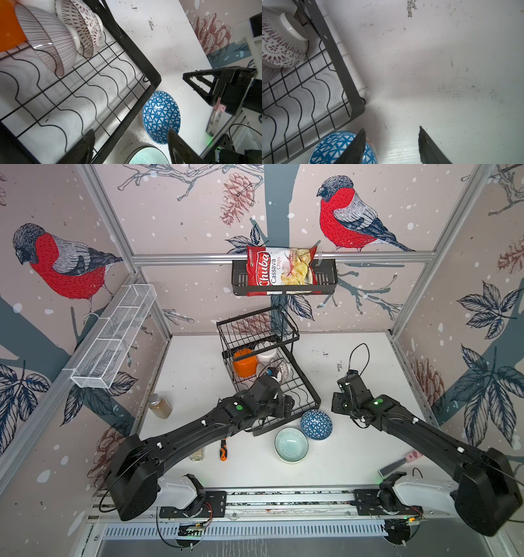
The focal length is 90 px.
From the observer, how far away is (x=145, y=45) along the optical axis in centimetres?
34.6

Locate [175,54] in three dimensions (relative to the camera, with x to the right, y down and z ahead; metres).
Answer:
(0.194, -0.104, 0.398)

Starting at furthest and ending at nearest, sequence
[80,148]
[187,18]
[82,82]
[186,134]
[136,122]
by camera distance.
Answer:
[187,18], [186,134], [136,122], [82,82], [80,148]

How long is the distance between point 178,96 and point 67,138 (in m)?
0.352

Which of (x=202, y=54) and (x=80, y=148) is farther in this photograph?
(x=202, y=54)

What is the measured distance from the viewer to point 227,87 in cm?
14.8

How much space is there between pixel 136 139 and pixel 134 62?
198 mm

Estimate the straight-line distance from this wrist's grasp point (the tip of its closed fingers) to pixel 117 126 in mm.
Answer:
153

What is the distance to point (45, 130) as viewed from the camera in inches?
7.16

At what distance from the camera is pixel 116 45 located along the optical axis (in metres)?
0.290

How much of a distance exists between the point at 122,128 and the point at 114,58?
0.577ft

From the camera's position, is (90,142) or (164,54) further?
(164,54)

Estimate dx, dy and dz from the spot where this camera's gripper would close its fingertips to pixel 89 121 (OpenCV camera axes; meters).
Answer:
(-0.093, 0.039, 0.117)

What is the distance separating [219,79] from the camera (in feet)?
0.503

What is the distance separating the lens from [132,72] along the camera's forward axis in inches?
11.38

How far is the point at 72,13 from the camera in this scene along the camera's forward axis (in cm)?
20.8

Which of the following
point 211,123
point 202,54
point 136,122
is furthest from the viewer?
point 202,54

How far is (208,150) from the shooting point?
327 mm

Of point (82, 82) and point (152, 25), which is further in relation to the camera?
point (152, 25)

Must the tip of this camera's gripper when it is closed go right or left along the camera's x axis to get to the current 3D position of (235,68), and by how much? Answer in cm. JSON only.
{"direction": "right", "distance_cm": 16.7}

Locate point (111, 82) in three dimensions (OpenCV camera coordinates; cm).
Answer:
(-5.1, 0.5, 25.3)

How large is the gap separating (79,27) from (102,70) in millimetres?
112

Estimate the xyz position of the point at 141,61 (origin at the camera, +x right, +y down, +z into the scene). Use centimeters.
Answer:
(3.1, -4.9, 25.5)

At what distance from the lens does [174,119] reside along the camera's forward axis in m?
0.257

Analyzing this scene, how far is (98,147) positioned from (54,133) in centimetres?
9.2

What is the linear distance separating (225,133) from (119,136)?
479 millimetres

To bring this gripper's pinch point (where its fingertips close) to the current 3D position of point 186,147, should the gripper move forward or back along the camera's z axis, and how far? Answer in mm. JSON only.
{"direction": "back", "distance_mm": 26}
